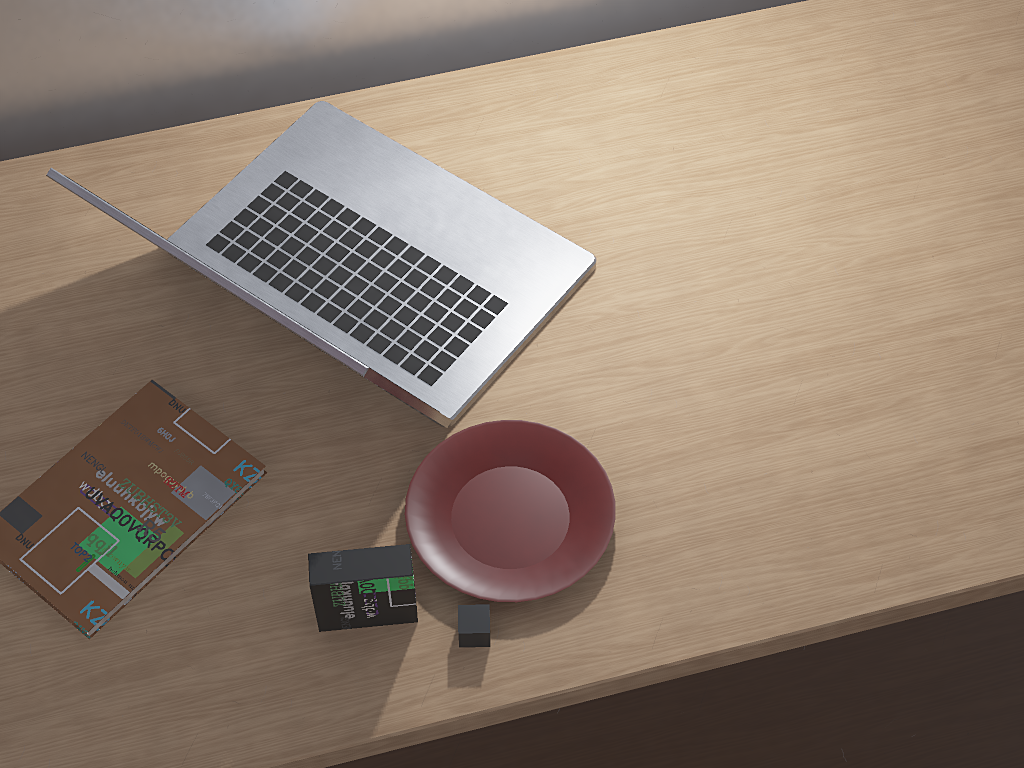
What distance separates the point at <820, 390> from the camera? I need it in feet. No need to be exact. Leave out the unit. 5
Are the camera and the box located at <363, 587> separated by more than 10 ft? No
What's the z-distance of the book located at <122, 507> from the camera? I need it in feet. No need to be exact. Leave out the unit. 5
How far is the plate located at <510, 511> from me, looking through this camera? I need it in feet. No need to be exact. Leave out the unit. 5
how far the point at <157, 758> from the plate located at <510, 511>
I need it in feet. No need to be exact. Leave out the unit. 1
